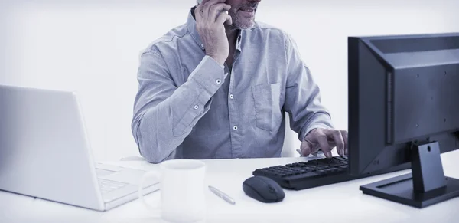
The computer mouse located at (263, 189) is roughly 6 cm across.
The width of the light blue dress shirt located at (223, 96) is 55 cm.
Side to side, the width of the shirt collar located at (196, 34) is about 17 cm.
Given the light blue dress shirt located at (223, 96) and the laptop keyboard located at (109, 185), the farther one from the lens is the light blue dress shirt.
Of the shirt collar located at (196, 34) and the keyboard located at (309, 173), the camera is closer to the keyboard.
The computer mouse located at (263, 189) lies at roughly 198 cm from the camera.
